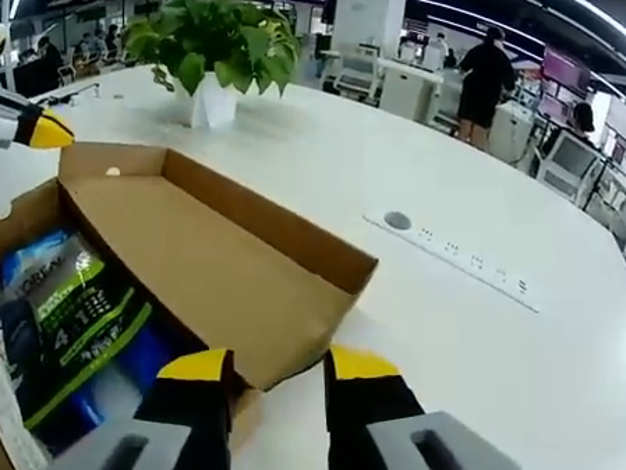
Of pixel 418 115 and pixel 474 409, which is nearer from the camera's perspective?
pixel 474 409

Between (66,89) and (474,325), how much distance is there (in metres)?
1.600

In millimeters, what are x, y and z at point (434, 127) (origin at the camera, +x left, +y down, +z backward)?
(-1293, -1092, -2740)

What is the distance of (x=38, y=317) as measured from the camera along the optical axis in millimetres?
135

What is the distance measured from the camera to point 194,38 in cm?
40.8

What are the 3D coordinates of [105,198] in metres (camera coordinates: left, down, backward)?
(0.198, -0.034, -0.229)

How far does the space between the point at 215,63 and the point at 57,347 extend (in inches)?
19.18

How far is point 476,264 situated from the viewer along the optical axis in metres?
0.358

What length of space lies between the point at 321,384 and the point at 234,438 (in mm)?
80

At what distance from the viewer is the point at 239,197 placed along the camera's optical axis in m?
0.301

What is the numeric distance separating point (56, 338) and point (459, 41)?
702.3cm

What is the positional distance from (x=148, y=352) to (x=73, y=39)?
7023 millimetres

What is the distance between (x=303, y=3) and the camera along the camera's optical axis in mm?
4784

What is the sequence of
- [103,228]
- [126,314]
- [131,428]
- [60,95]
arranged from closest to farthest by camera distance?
[131,428], [126,314], [103,228], [60,95]

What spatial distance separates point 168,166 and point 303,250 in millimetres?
216

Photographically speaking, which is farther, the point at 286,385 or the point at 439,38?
the point at 439,38

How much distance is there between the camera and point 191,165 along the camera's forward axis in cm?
32.5

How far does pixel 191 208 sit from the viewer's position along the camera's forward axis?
297 millimetres

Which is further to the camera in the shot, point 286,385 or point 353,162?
point 353,162

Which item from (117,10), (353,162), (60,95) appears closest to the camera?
(353,162)

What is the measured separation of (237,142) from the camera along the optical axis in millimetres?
529

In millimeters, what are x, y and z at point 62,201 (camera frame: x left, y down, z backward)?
(261, -33, -224)

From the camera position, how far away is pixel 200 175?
12.59 inches
